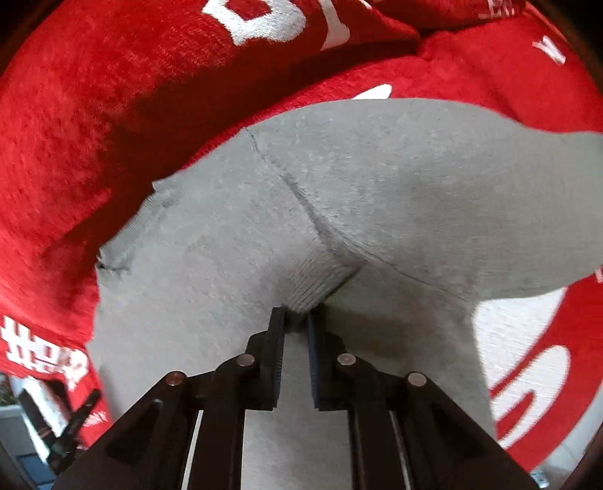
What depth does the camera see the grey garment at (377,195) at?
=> I'd estimate 148 mm.
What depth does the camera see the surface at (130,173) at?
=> I'd estimate 171 mm.
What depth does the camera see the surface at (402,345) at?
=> I'd estimate 125 mm.
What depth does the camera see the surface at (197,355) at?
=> I'd estimate 180 mm.
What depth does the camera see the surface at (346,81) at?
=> I'd estimate 165 mm.
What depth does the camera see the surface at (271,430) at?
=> I'd estimate 143 mm.
